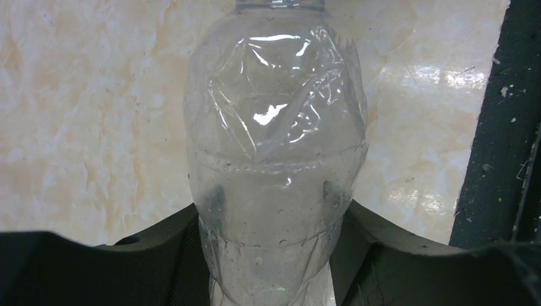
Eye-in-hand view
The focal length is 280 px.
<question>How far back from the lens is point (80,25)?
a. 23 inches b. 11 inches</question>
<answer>b</answer>
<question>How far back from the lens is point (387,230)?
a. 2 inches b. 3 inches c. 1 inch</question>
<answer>b</answer>
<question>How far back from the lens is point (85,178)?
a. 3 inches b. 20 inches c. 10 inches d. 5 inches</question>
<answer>c</answer>
